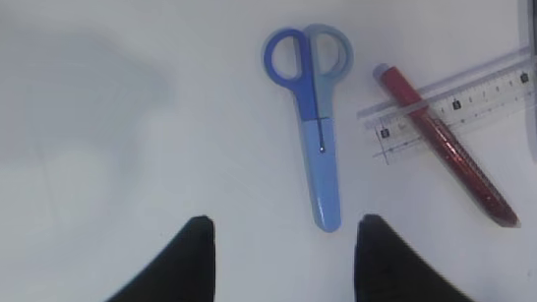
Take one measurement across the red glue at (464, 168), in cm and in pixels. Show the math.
Actual size ≈ 13.2 cm
Opposite edges: (380, 66), (513, 227)
Apparent size = √((513 - 380)² + (227 - 66)²) = 209 px
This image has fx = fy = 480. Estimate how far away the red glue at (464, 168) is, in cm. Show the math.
Depth = focal length × actual size / apparent size = 480 × 13.2 / 209 = 30.3 cm
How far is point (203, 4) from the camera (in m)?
0.275
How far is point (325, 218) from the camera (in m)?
0.283
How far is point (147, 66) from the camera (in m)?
0.268
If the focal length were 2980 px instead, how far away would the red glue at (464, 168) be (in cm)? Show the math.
Depth = focal length × actual size / apparent size = 2980 × 13.2 / 209 = 188.2 cm
